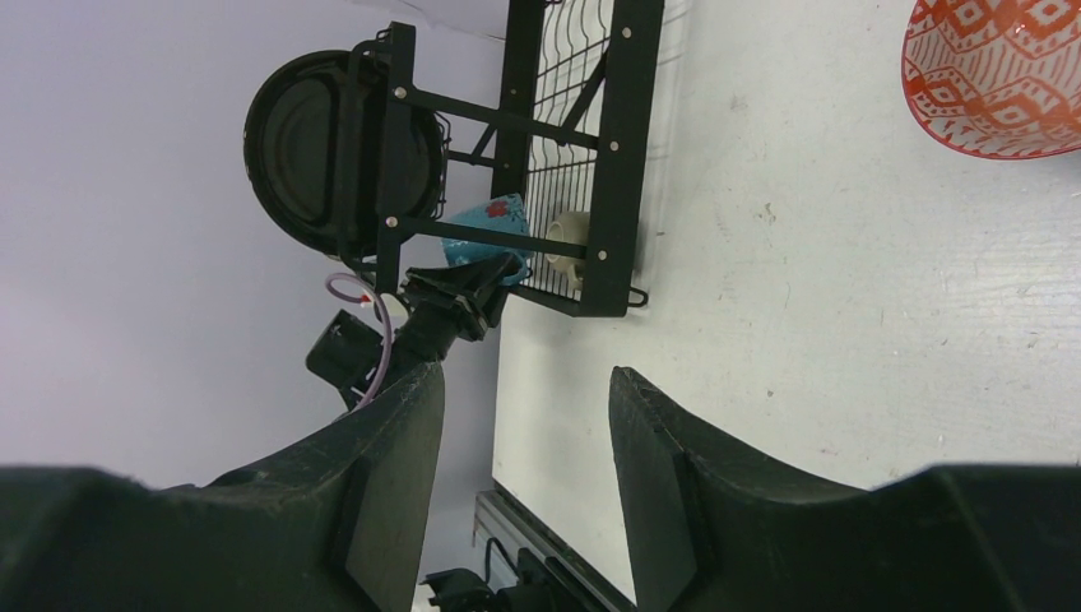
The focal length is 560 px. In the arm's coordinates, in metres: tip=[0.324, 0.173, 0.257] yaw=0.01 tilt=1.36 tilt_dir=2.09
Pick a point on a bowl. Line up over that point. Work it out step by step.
Bowl: at (992, 50)
Going straight down, the gripper lands at: (1026, 379)
Gap right in the picture ≈ 0.014 m (measured in the arm's xy plane; from this camera angle, the point appears left of the landing spot)
Gap up in the picture ≈ 0.151 m
Picture right, in the arm's axes = (cos(yaw), sin(yaw)) = (cos(0.01), sin(0.01)) = (1.000, 0.010)
Picture up, in the arm's axes = (-sin(yaw), cos(yaw)) = (-0.010, 1.000)
Move = gap right × picture right + gap up × picture up = 0.014 × (1.000, 0.010) + 0.151 × (-0.010, 1.000) = (0.012, 0.151) m
Target = tip + move = (0.324, 0.173) + (0.012, 0.151) = (0.336, 0.324) m
Distance to move = √(0.012² + 0.151²) = 0.151 m
Lined up before the move (within 0.02 m)? 0.151 ≥ 0.02, so no
